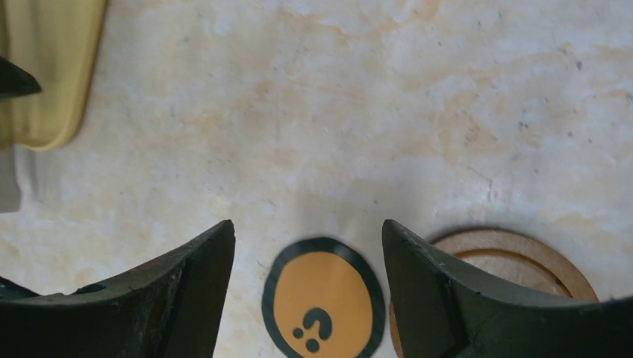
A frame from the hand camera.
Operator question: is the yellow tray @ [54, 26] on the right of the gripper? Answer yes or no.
no
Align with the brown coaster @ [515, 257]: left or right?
Right for the brown coaster @ [515, 257].
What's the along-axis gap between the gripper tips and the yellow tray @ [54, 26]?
Still 17.9 cm.
